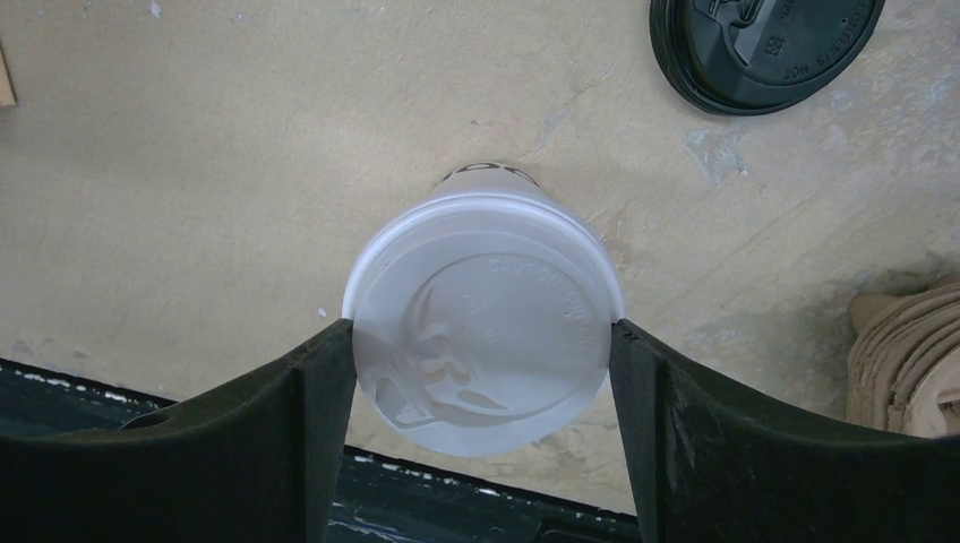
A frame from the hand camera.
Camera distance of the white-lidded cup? Depth: 13.9 cm.
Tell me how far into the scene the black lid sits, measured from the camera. 19.9 cm.
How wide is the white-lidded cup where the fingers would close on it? That'd be about 8.3 cm.
